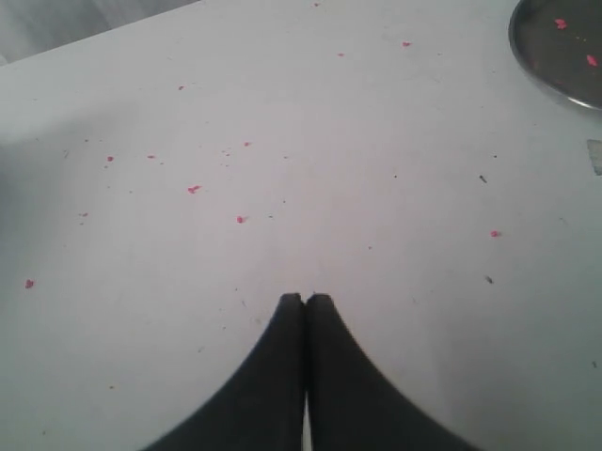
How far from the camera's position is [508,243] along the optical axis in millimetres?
267

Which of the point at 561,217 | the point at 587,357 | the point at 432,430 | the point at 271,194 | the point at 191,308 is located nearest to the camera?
the point at 432,430

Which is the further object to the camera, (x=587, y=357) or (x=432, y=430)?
(x=587, y=357)

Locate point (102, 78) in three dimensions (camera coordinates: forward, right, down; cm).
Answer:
(57.3, -24.1, -15.4)

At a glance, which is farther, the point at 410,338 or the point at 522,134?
the point at 522,134

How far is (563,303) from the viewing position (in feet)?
0.78

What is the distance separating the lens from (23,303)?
1.122 feet

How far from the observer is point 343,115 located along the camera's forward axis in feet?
1.27

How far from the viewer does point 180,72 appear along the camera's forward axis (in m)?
0.53

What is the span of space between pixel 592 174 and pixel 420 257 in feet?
0.38

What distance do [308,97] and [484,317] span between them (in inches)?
10.01

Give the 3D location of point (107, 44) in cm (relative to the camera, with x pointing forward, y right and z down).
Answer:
(64.9, -26.6, -22.2)

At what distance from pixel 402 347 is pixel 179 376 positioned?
0.13 metres

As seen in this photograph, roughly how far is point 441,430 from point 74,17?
864 millimetres

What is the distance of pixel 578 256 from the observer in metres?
0.25

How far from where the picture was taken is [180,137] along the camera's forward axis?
17.07 inches

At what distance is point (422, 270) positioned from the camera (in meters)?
0.27
